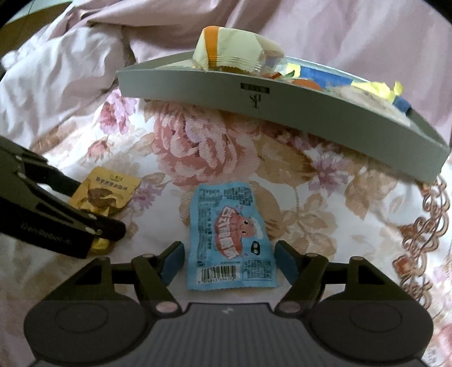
**Checking: how far is the gold packet at column 106, row 191 from my camera right now in centimeters?**
It's about 18.5 centimetres away.

**How wide is the blue packet at column 231, row 254, for grasping purposes in centimeters?**
I'd put it at 5.7 centimetres.

